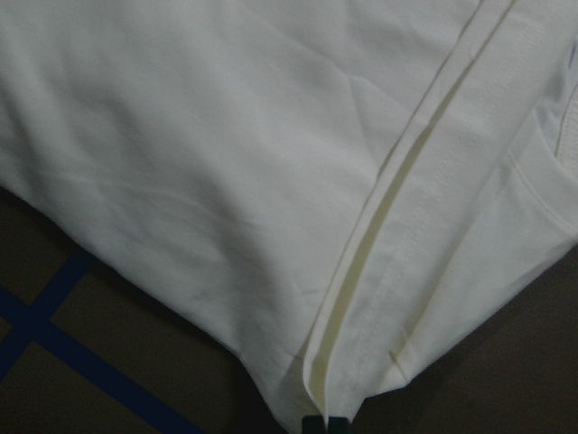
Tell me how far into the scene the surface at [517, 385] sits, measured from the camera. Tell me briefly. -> Somewhere near 19.4 centimetres.
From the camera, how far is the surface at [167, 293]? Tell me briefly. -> Around 17.7 centimetres.
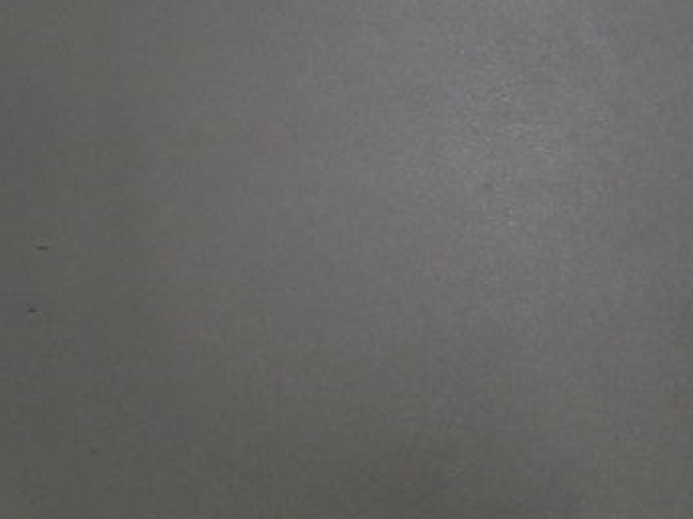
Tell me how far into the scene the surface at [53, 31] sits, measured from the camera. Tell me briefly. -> Somewhere near 33.2 centimetres.
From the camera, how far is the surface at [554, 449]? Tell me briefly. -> Around 27.3 centimetres.
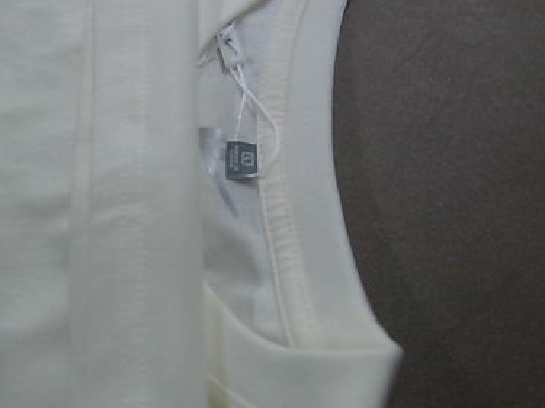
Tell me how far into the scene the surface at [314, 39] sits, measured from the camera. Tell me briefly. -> Somewhere near 26.2 centimetres.
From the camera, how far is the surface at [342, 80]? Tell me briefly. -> Around 25.8 centimetres.
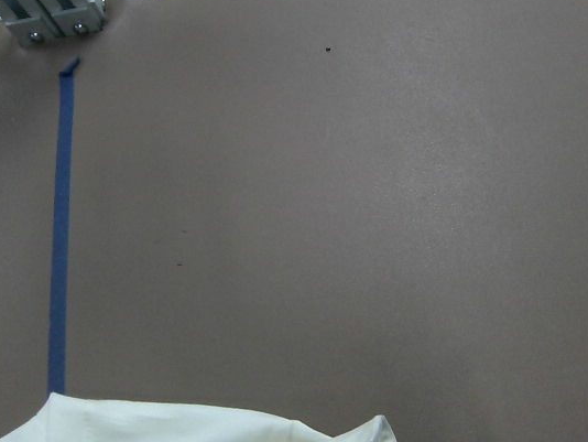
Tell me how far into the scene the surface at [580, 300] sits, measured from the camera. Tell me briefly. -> Somewhere near 26.9 centimetres.
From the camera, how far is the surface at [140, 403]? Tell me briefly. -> Around 27.6 centimetres.
